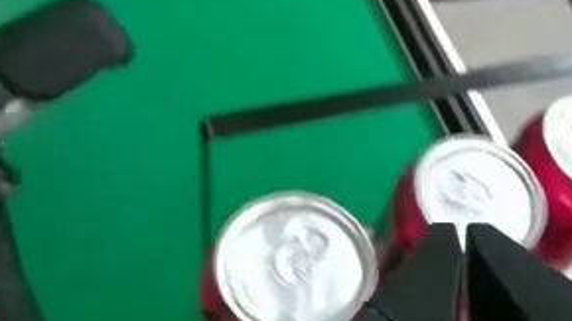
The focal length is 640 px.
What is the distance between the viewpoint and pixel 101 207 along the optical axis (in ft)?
1.366

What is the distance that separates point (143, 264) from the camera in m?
0.399

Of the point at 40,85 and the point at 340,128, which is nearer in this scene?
the point at 40,85

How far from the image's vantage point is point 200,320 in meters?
0.384

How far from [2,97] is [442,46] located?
0.358 meters

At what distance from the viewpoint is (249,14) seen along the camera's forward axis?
1.683ft

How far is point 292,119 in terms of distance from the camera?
0.802 feet

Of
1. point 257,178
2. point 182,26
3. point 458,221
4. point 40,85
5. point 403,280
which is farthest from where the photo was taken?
point 182,26

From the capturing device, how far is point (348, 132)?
463mm

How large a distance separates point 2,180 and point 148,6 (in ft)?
0.990

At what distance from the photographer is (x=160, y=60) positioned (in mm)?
480

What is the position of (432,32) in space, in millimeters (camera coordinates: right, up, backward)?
(117, 102, -498)

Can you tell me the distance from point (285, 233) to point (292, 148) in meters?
0.222

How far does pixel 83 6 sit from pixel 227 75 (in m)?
0.265

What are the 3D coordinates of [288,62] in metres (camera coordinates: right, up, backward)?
(0.004, 0.075, -0.492)

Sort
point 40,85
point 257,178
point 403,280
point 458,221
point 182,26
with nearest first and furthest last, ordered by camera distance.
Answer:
point 403,280 < point 40,85 < point 458,221 < point 257,178 < point 182,26

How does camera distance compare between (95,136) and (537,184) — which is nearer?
(537,184)

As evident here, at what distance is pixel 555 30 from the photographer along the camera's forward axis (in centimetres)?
174.9

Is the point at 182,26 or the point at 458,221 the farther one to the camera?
the point at 182,26

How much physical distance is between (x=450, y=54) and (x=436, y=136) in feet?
0.271

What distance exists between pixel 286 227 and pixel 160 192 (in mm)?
208

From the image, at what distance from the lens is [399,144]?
461mm

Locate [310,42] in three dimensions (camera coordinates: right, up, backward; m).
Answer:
(0.021, 0.092, -0.504)
